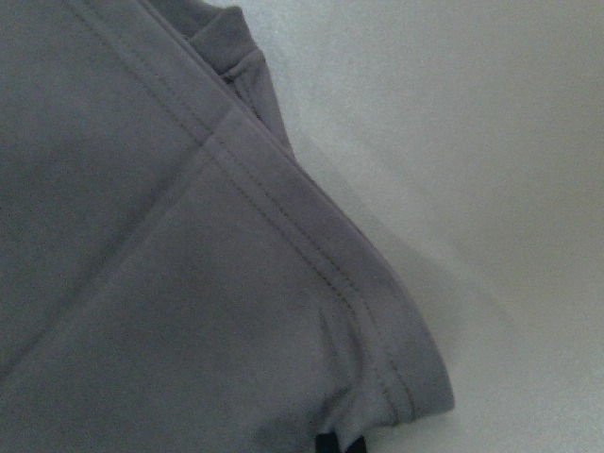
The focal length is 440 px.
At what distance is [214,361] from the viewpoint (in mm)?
154

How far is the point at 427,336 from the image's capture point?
0.149m

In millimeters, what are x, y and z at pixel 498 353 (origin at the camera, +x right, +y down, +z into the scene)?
(71, 47, 159)

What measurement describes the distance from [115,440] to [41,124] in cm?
11.9

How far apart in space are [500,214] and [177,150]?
0.122m

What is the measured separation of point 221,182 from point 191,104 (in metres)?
0.032

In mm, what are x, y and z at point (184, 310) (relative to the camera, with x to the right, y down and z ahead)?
(-43, 31, 157)

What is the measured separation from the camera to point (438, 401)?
5.90 inches

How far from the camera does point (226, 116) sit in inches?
6.32

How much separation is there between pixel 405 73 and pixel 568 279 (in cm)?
9.7

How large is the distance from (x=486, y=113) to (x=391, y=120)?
3.6 cm

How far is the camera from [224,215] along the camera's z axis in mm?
158

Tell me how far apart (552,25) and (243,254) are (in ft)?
0.474

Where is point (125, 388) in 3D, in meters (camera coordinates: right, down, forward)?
(-0.063, 0.058, 0.154)

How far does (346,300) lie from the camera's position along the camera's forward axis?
0.504 feet

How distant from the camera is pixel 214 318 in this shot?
156 mm

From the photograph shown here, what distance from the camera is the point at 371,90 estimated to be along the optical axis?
0.538ft

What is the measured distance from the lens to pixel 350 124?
16.4 centimetres
